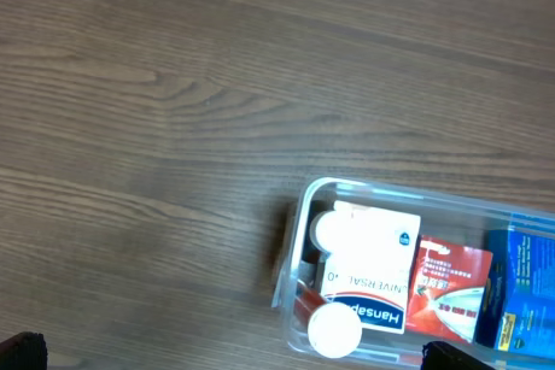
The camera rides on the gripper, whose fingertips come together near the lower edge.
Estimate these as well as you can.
The distance between the lens and the white cap at (333,323) is 24.2 cm.
In the pointing direction, the distance still to close between the jaws and the red box at (451,268) is 23.1 cm.
The blue box at (529,313) lies roughly 38.1 cm from the fingertips.
